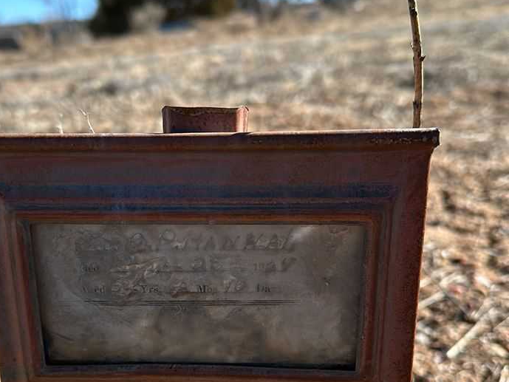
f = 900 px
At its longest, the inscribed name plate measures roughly 9.5 centimetres.
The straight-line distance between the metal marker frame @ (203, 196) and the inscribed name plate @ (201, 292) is 3.1 centimetres.
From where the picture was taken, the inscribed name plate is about 26.6 centimetres away.
